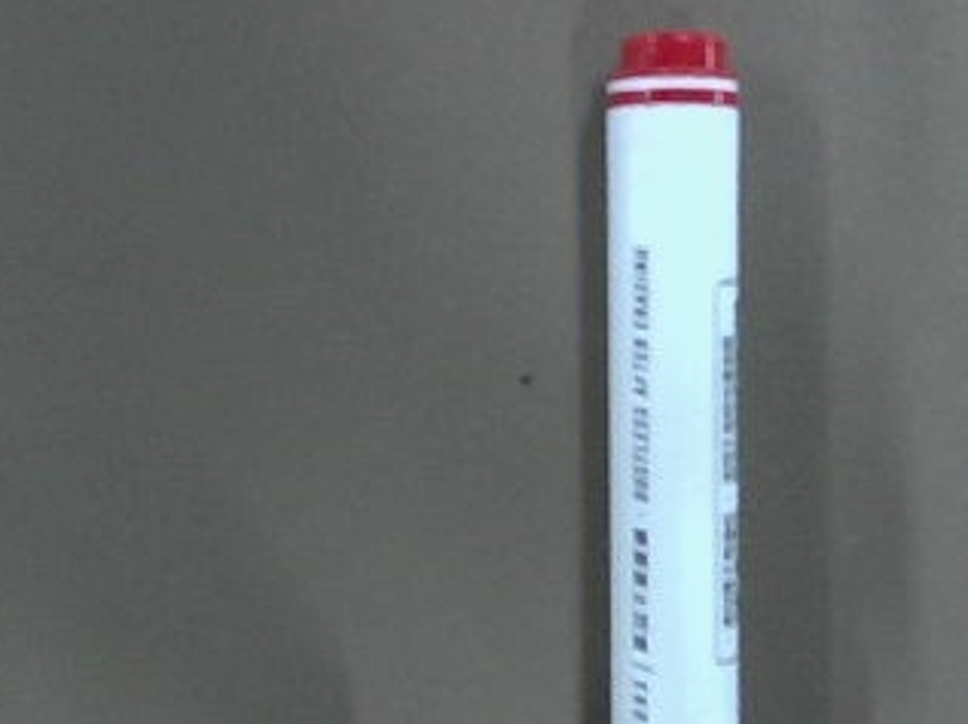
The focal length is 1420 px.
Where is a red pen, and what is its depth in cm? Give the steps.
Location: (676, 517)
Edges: (609, 502), (737, 502)
Span in pixels = 737 - 609 = 128 px
Real span ≈ 1.5 cm
Depth = focal length * real span / span in pixels = 1420 * 1.5 / 128 = 16.6 cm
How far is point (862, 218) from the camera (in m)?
0.178
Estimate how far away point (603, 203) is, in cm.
17.8
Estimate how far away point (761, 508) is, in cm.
17.8
